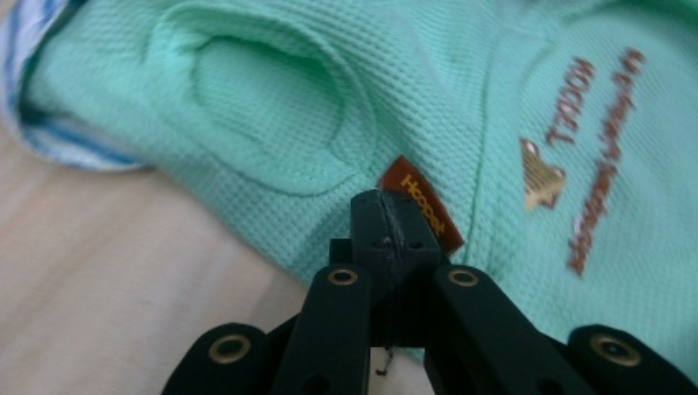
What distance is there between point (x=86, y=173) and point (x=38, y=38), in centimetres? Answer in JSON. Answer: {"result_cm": 4.7}
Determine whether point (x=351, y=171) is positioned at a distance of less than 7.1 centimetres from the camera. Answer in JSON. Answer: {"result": false}
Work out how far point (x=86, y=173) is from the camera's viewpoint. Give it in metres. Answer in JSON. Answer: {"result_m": 0.114}
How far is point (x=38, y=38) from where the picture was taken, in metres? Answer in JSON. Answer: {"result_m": 0.115}
